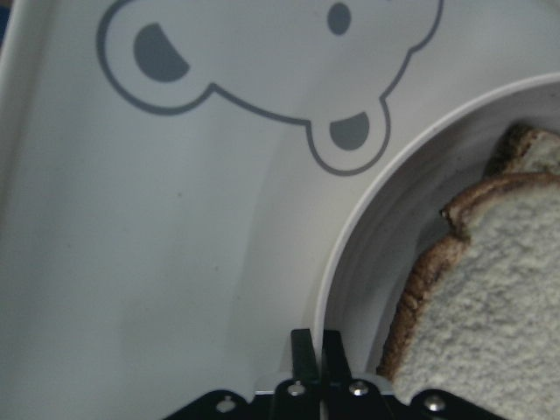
how far the spot at pixel x=69, y=385 from the spot at pixel x=541, y=305
Answer in m.
Answer:
0.177
What's the depth of the spot at pixel x=541, y=305 in this frame in m?
Answer:
0.165
Give me the depth of the spot at pixel x=166, y=171. Answer in m.
Answer:
0.129
